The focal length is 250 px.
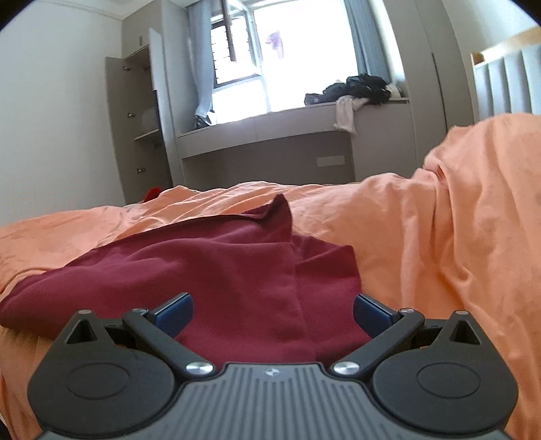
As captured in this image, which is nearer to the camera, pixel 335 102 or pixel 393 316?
pixel 393 316

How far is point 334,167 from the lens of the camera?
7.428 ft

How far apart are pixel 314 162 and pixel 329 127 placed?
2.115 ft

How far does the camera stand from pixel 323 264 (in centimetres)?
25.1

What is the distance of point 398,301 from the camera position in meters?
0.215

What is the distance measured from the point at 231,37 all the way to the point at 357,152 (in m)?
1.445

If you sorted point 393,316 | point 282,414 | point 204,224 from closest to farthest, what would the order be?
point 282,414 → point 393,316 → point 204,224

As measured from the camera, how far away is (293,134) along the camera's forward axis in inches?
69.08

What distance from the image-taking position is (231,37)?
1.605m

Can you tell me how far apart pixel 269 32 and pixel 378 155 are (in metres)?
1.860

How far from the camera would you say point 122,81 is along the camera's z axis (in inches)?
70.93

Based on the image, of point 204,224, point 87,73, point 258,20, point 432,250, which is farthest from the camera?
point 258,20

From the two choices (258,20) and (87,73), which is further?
(258,20)

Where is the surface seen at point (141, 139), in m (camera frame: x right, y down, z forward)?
(-1.322, -0.964, 2.127)

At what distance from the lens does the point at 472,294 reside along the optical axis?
17.1cm

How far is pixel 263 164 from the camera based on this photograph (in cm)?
240.9

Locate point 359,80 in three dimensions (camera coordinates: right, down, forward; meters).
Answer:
(0.635, -1.146, 1.513)

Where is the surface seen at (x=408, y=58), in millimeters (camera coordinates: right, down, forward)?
(989, -1301, 1293)

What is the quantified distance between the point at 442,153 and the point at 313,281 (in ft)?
1.972

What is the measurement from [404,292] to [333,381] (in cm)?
19.5

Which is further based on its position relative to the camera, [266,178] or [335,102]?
[266,178]

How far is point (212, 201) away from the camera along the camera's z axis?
2.184 ft

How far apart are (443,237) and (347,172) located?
2119mm
